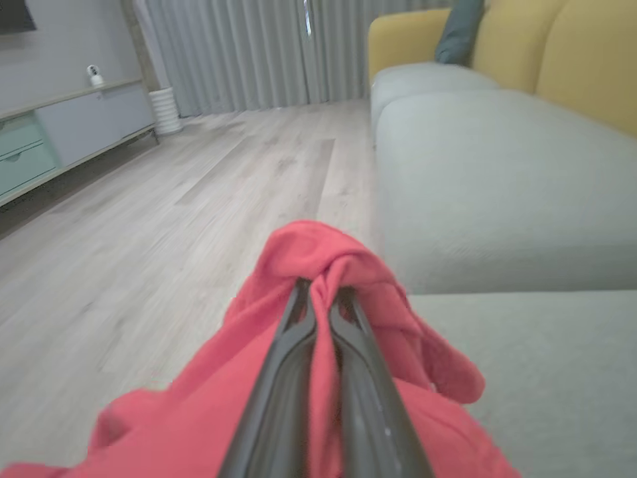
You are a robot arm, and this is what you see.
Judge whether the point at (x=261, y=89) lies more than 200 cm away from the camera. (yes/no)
yes
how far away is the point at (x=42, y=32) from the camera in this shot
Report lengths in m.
It's roughly 2.012 m from the lens.
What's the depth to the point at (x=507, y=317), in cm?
29.4 cm or so.
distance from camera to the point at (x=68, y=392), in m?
The depth is 0.725 m.
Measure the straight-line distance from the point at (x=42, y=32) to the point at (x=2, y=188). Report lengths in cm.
Around 120.3 cm, point to point.
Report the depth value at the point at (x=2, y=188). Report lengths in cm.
Roughly 150.7 cm.
